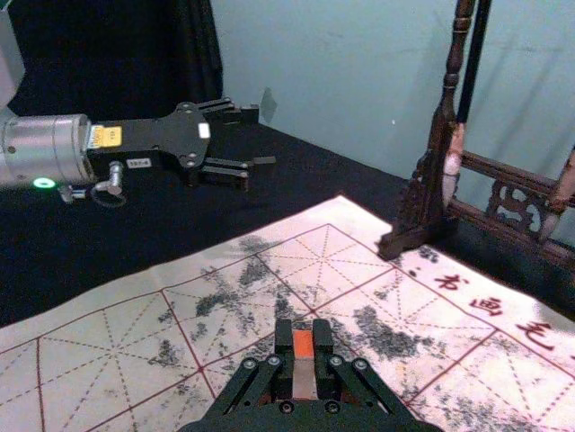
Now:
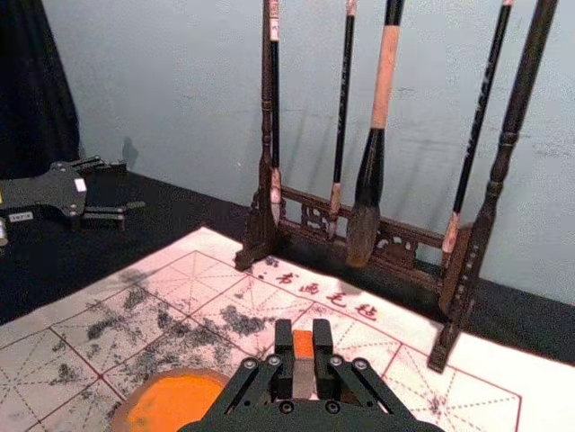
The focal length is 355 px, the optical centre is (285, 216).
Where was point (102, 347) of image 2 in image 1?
[209, 330]
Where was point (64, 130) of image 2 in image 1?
[209, 81]
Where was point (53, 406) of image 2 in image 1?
[146, 393]
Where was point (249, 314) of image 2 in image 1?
[394, 326]
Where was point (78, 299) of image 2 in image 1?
[194, 262]
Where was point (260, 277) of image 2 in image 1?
[412, 274]
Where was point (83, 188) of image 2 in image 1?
[206, 135]
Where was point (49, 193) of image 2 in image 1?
[170, 136]
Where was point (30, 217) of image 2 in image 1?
[148, 164]
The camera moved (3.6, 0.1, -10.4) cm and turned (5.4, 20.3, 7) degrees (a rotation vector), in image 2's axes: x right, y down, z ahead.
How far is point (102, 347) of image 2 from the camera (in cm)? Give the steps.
Same point in image 1: (209, 330)
Lens distortion: small
With the camera's turn undone = (209, 330) rotated by (-5.4, -20.3, -7) degrees = (75, 408)
Disparity in y = 408 - 347 = 61 px
Pixels from centre = 408 - 216 = 192 px
Depth = (focal length * move down - pixels from centre * move ahead) / disparity = (355 * 0.1 - 192 * (-10.4)) / 61 = (35.5 - (-1996.8)) / 61 = 2032.3 / 61 = 33.3 cm
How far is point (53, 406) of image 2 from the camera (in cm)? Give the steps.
Same point in image 1: (146, 393)
Lens distortion: small
With the camera's turn undone = (146, 393) rotated by (-5.4, -20.3, -7) degrees = (-12, 517)
Disparity in y = 517 - 406 = 111 px
Pixels from centre = 517 - 216 = 301 px
Depth = (focal length * move down - pixels from centre * move ahead) / disparity = (355 * 0.1 - 301 * (-10.4)) / 111 = (35.5 - (-3130.4)) / 111 = 3165.9 / 111 = 28.5 cm
